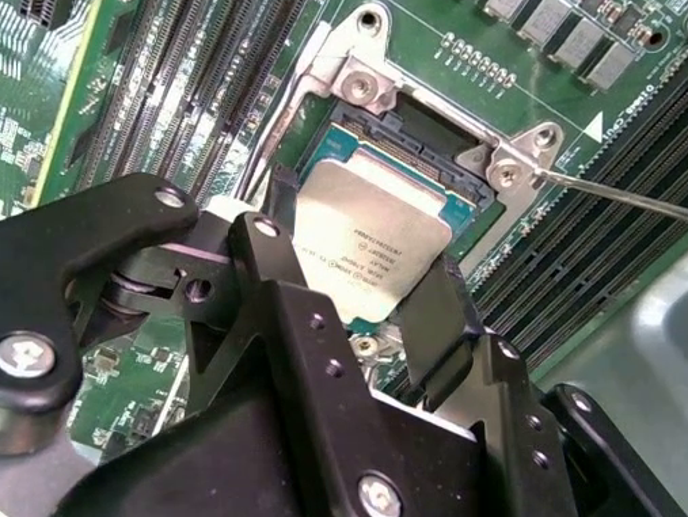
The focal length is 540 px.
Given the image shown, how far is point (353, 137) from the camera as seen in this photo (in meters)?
0.141

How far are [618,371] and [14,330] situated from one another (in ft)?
0.564

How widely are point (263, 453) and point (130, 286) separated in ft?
0.162

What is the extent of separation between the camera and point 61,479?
0.059m

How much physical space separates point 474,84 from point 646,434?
0.110m

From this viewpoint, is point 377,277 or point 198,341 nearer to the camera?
point 198,341

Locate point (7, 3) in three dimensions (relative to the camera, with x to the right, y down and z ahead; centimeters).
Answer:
(-8.0, -6.0, 12.4)

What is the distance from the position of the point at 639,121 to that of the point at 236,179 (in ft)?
0.357

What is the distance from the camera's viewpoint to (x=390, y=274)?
154 mm

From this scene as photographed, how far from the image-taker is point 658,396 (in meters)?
0.159

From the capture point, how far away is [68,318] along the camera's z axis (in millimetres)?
68

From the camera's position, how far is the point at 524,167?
0.146 metres

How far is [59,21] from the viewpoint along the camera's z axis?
0.396 ft

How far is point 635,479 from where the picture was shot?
100 millimetres

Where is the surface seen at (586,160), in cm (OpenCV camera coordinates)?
(6.7, -2.7, 15.2)

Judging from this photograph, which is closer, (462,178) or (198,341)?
(198,341)
